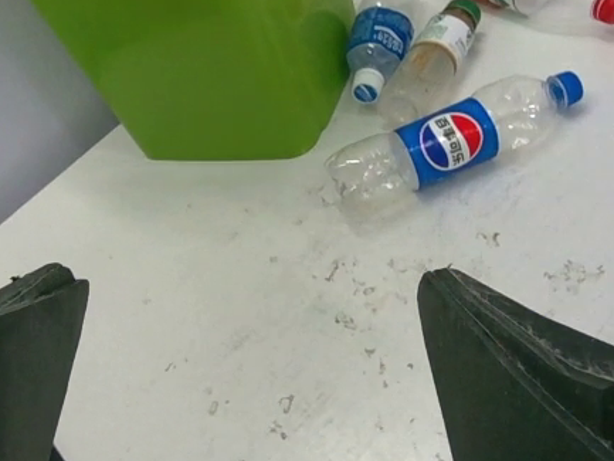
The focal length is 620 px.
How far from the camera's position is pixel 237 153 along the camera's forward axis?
0.666 m

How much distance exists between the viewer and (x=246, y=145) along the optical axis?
0.650 m

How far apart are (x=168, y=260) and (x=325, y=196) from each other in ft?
0.548

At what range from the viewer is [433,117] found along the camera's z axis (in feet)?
1.749

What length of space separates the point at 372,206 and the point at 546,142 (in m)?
0.163

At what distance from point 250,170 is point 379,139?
17.0cm

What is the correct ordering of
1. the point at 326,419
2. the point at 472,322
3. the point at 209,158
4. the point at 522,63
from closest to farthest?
the point at 472,322, the point at 326,419, the point at 522,63, the point at 209,158

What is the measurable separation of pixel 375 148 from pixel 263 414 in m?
0.240

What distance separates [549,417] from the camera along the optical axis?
8.8cm

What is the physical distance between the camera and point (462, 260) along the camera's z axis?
0.500 meters

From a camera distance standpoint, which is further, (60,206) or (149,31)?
(60,206)

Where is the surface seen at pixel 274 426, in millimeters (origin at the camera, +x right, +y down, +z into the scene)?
(-25, 142, 454)

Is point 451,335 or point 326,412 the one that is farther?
point 326,412

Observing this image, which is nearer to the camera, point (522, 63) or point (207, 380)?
point (207, 380)

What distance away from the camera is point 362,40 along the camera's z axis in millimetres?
646

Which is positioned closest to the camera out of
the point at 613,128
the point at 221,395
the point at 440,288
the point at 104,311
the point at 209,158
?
the point at 440,288

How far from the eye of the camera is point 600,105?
564 millimetres

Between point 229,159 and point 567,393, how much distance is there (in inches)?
24.19

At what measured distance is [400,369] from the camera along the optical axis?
45.4cm

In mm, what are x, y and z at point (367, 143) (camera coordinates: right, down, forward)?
(52, -76, 540)

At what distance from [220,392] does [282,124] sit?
0.883 ft

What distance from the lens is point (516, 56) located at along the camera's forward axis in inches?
25.30

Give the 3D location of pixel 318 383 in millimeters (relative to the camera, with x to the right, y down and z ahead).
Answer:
(7, 114, 467)
